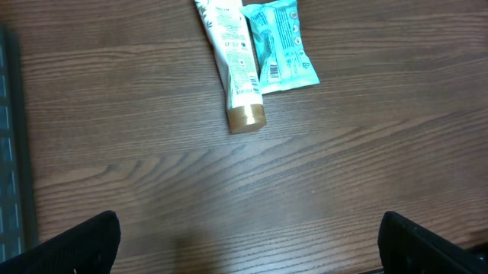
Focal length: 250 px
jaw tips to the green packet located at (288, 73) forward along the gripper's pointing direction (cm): 27.3
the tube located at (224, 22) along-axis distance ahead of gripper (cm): 28.9
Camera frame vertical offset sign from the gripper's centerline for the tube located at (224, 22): up
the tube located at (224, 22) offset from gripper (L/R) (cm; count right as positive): -2.7
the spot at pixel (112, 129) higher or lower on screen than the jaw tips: higher
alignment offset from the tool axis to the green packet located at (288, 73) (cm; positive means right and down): [+6.0, -0.2]
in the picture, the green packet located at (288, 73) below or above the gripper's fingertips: above
